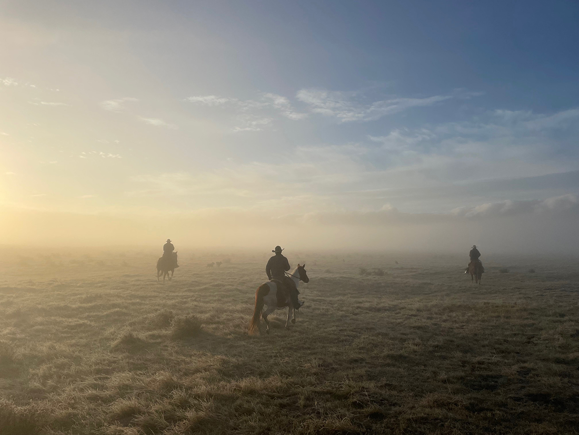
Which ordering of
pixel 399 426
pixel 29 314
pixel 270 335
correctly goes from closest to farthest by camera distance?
1. pixel 399 426
2. pixel 270 335
3. pixel 29 314

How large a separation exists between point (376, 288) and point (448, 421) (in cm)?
1917

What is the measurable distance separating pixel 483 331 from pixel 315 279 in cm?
1711

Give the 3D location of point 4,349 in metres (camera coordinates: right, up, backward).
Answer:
(-7.33, -3.39, -8.19)

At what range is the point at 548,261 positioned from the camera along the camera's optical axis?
57.8 metres

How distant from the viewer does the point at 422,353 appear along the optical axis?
869 cm

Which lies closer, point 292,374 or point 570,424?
point 570,424

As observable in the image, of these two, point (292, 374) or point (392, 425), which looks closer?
point (392, 425)

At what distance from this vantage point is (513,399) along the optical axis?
5.88 metres

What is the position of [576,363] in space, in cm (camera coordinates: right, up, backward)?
(698, -355, -775)

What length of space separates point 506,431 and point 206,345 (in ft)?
24.7

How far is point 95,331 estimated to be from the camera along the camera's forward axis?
36.6 ft

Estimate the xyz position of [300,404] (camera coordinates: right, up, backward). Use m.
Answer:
(0.20, -3.27, -5.59)

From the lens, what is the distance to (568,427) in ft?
15.9

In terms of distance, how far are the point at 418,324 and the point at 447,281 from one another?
17610 millimetres

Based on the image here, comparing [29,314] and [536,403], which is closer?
[536,403]

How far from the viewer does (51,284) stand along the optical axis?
2292cm

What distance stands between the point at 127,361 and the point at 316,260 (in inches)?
1979

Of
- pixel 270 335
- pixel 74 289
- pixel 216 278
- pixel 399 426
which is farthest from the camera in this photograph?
pixel 216 278

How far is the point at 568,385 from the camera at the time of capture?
641cm

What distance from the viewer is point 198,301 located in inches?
674

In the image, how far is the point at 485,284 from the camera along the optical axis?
82.3 ft

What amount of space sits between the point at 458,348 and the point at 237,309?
9238 mm
